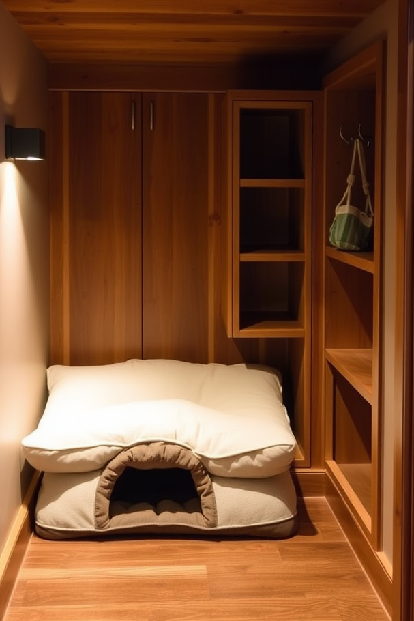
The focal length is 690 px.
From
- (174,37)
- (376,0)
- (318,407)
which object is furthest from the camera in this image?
(318,407)

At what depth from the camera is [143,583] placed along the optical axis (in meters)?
2.71

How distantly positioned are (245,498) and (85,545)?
0.70 m

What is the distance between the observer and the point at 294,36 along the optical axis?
293 centimetres

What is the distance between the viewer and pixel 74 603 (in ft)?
8.51

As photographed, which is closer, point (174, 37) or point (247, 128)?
point (174, 37)

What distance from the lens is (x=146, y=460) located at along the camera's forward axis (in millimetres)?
2902

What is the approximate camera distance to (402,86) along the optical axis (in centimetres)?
213

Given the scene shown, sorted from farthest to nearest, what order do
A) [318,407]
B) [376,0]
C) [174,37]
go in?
[318,407], [174,37], [376,0]

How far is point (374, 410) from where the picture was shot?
8.43 ft

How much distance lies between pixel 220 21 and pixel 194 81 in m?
0.98

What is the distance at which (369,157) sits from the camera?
3.25 metres

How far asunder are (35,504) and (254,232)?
69.3 inches

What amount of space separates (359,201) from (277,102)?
1.99ft

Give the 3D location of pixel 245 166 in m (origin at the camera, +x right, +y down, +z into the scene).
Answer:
(0.21, -0.79, 3.74)

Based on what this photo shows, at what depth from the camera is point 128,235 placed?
147 inches

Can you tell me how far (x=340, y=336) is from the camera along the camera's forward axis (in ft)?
11.1

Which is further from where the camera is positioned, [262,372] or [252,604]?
[262,372]

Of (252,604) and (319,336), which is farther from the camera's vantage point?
(319,336)

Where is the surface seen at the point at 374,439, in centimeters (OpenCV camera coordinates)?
(62, 47, 260)

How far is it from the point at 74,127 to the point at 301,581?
242 centimetres

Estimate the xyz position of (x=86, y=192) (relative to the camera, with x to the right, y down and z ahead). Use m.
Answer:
(-0.65, -0.64, 3.68)

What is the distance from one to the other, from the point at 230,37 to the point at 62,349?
187 cm
